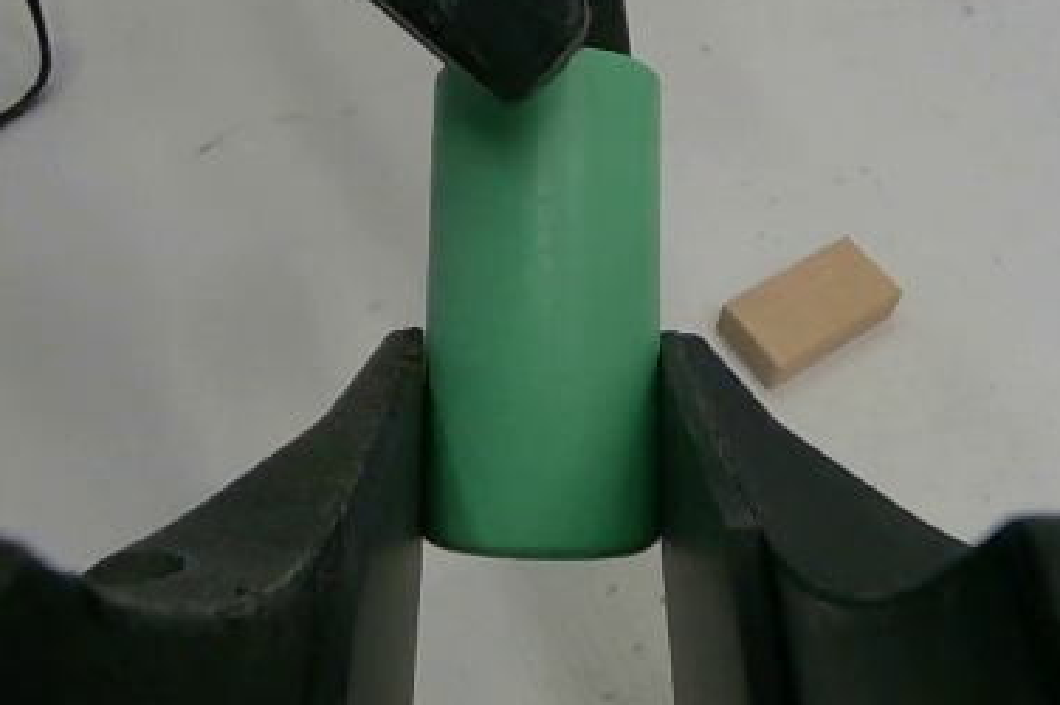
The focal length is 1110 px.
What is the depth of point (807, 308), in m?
0.386
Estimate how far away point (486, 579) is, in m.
0.324
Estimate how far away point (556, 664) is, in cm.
30.9
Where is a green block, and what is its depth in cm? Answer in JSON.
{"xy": [542, 277], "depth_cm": 13.5}
